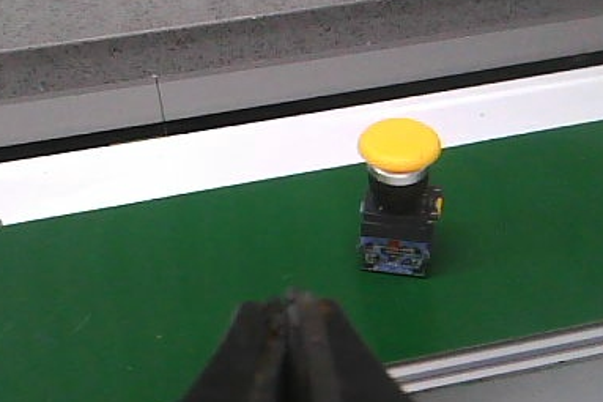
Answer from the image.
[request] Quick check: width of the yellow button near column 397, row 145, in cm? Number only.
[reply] 3.7
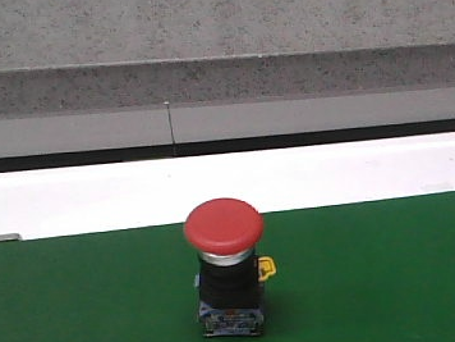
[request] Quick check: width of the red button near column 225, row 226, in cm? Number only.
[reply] 3.7
